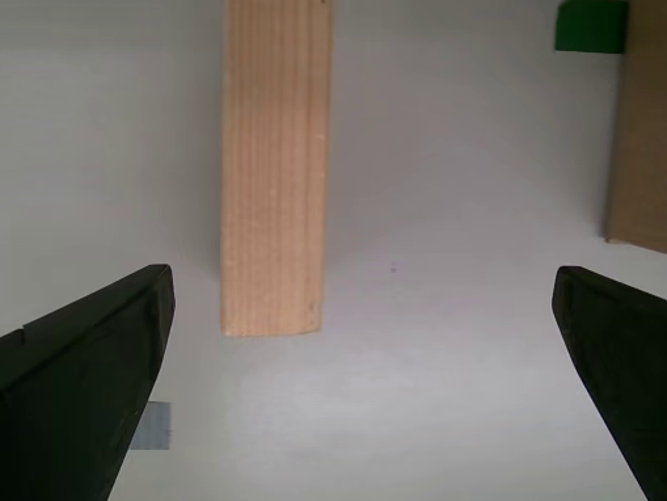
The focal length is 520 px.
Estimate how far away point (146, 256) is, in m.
0.233
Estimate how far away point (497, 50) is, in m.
0.243
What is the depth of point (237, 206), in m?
0.173
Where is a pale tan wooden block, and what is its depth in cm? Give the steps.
Location: (279, 34)
Edge pixels: (223, 151), (326, 155)
Apparent size = sqrt((326 - 223)^2 + (155 - 151)^2) = 103 px
Physical size ≈ 3.5 cm
Distance from the camera = focal length * physical size / apparent size = 520 * 3.5 / 103 = 17.7 cm
